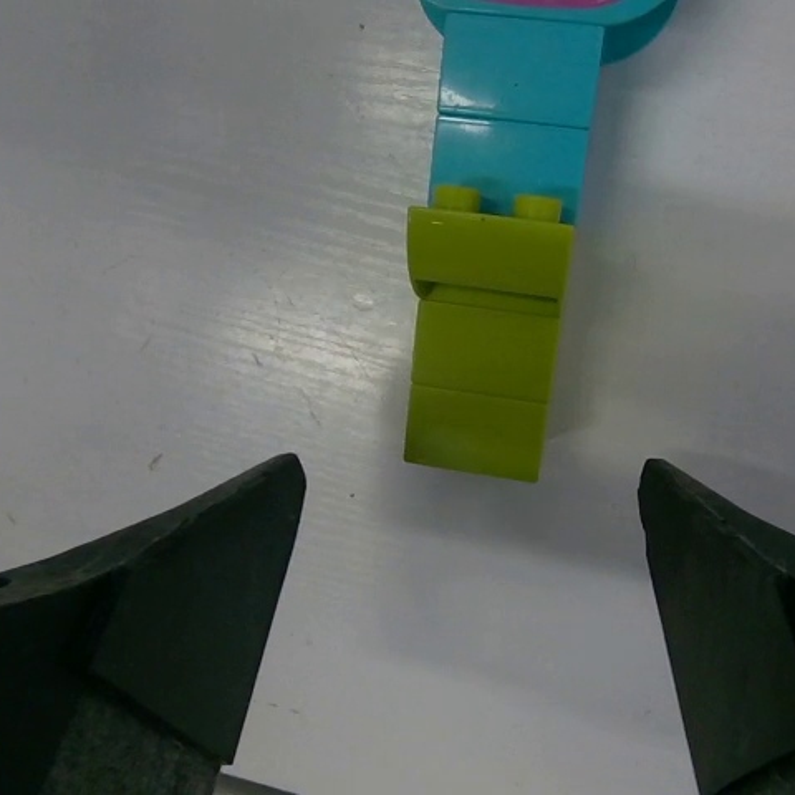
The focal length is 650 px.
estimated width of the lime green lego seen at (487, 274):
30 millimetres
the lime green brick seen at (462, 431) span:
31 millimetres
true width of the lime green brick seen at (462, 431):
18 millimetres
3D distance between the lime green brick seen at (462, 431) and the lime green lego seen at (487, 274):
37 millimetres
